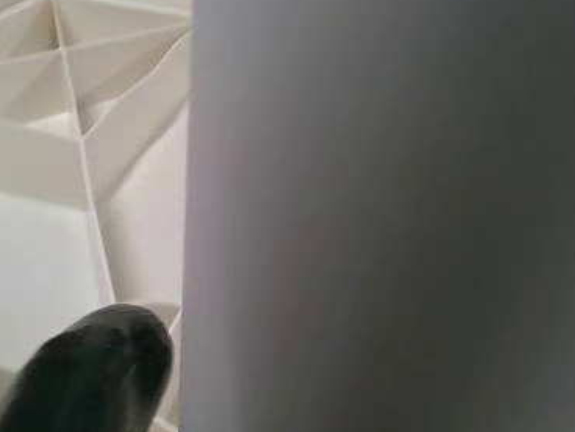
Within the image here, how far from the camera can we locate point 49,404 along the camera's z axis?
6.2cm

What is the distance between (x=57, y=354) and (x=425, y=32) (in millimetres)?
51

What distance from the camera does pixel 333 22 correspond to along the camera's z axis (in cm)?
4.8

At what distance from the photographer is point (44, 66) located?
0.29 meters

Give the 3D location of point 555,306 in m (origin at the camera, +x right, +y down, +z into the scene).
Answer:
(0.021, 0.007, 0.050)

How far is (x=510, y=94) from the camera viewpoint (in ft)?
0.14

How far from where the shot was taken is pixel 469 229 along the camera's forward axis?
0.05m

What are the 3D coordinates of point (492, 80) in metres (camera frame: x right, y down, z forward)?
(0.013, -0.009, 0.044)

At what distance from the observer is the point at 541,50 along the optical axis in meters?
0.04

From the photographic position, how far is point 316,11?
0.05m

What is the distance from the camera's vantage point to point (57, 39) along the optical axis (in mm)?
344

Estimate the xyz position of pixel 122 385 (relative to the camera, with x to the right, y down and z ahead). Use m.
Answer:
(-0.019, 0.019, 0.070)

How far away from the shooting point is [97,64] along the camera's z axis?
31.1cm

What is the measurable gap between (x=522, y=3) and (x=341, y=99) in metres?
0.01
